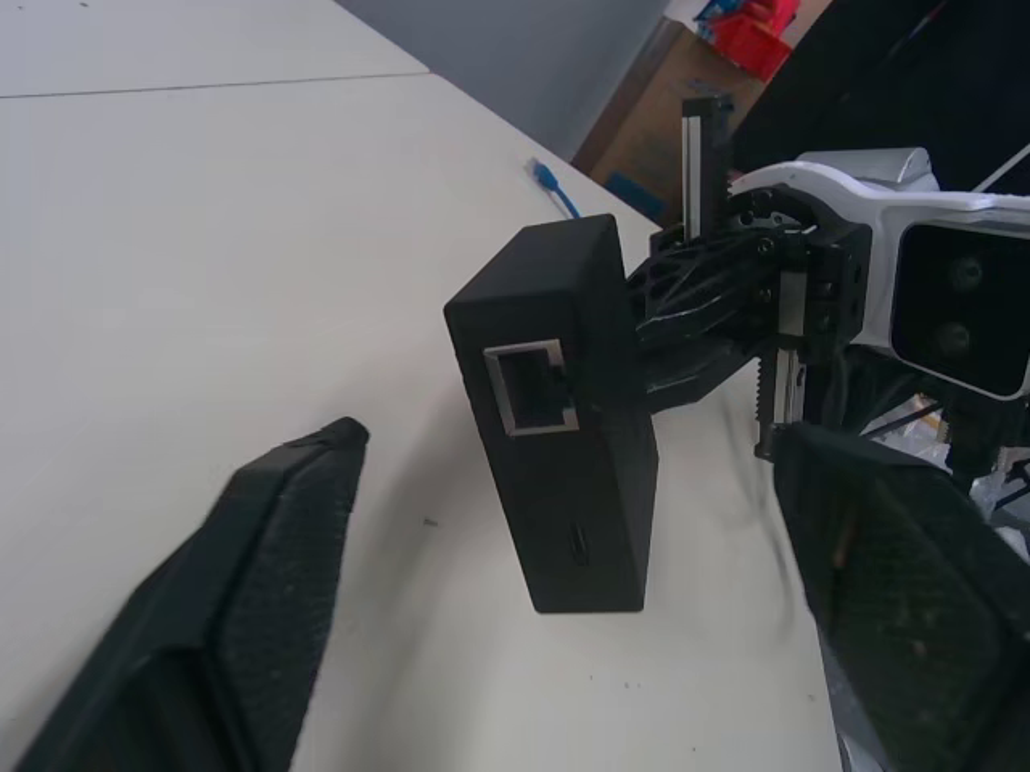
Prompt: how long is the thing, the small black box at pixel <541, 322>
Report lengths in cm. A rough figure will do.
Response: 7cm

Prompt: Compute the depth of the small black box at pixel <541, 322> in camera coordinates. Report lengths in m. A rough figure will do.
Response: 0.09m

